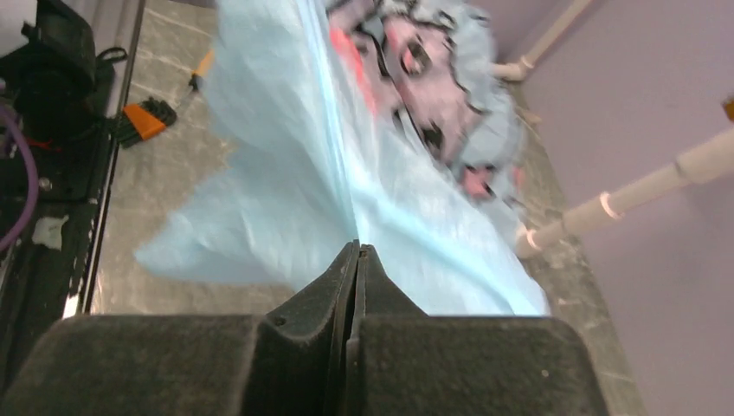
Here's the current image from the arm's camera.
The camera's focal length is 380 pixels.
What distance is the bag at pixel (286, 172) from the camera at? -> Roughly 18.0 centimeters
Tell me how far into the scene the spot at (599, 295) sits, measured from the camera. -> Roughly 61.3 centimeters
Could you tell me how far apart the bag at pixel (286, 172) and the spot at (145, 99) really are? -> Roughly 42.1 centimeters
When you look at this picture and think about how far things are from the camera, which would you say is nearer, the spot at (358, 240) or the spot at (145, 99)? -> The spot at (358, 240)
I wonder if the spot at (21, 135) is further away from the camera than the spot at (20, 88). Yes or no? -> Yes
